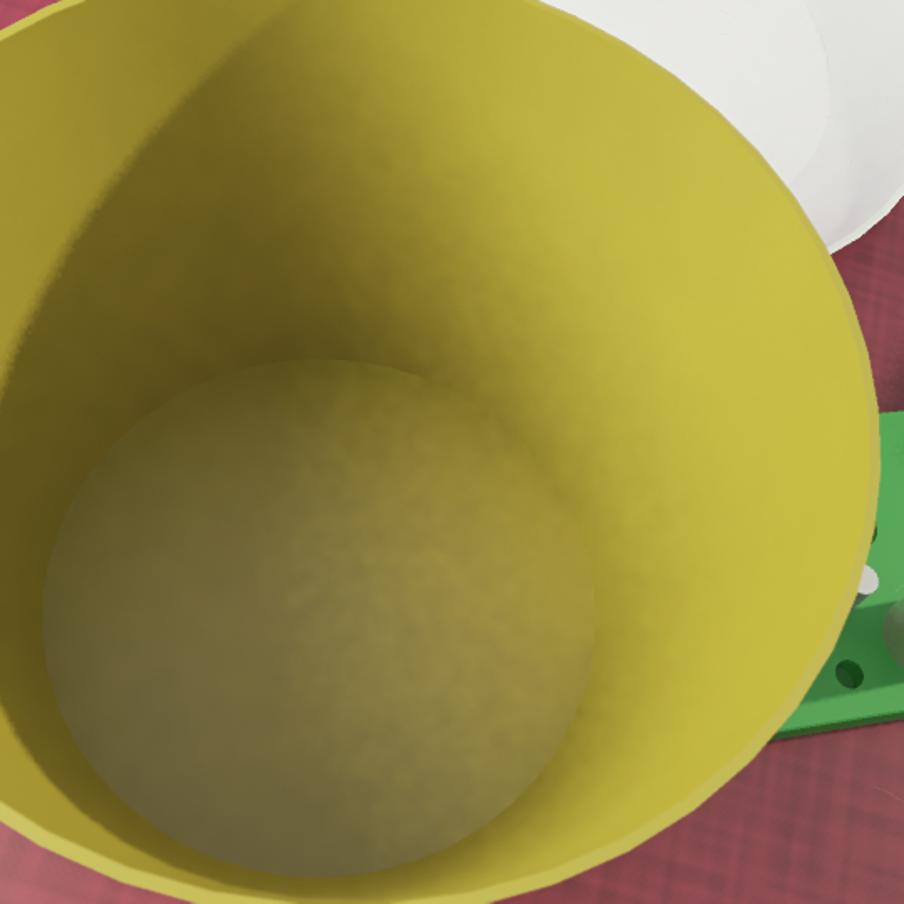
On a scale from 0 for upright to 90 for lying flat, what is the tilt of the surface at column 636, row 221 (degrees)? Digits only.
10
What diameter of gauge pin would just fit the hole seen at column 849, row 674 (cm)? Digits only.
0.8
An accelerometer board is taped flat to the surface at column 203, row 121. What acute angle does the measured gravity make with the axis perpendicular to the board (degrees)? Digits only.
80
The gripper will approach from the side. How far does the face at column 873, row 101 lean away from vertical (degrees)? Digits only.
65
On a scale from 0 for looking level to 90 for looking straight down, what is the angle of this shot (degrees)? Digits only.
62
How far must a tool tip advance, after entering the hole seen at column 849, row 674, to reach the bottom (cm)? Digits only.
0.7
